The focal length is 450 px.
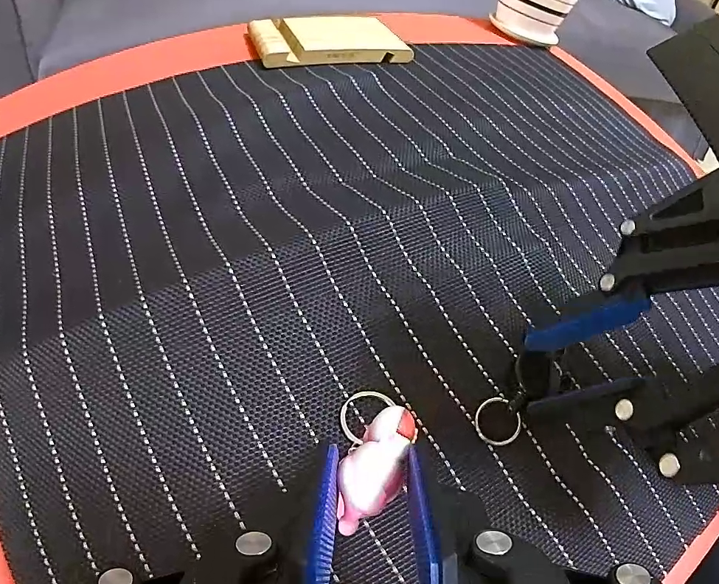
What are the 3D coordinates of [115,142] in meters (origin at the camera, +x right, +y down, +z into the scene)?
(-0.155, -0.099, 0.250)

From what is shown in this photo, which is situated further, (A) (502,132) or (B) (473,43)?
(B) (473,43)

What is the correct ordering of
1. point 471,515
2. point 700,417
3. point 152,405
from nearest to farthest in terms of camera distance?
point 471,515, point 700,417, point 152,405

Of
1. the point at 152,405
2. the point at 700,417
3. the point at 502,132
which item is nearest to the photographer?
the point at 700,417

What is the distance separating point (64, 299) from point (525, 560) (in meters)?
0.208

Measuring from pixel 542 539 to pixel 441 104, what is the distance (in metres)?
0.296

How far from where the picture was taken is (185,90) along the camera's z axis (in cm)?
29.2

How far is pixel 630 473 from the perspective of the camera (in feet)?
0.557

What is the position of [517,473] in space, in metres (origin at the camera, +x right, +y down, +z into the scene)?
(0.064, 0.073, 0.166)

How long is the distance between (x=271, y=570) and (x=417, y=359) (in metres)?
0.128

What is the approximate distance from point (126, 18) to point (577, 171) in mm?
574

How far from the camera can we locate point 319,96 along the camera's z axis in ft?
0.991

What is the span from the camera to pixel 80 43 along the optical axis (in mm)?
429

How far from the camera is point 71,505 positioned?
0.131 meters

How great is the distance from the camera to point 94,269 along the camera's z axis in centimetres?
19.3

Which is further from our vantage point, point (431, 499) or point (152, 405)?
point (152, 405)

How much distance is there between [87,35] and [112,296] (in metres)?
0.493

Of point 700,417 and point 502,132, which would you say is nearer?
point 700,417

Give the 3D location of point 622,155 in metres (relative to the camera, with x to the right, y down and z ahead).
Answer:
(0.226, -0.125, 0.335)

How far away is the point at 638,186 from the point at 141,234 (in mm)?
350

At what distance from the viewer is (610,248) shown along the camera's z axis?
260 mm

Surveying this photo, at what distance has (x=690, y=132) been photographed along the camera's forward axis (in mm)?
1232

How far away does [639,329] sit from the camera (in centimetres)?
22.3
